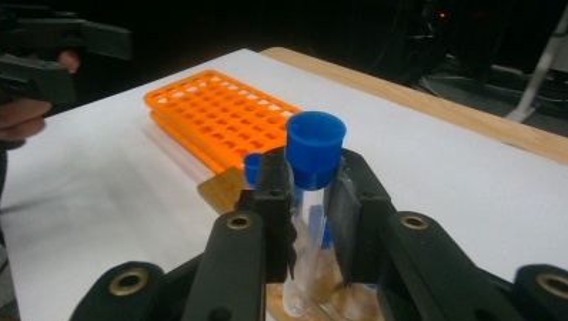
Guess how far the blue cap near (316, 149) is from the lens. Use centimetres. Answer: 7.1
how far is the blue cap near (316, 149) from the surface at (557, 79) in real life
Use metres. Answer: 2.300
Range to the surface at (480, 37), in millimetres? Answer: 1596
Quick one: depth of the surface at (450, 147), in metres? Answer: 0.390
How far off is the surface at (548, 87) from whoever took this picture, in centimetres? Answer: 172.2
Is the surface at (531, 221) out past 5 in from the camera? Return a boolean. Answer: true
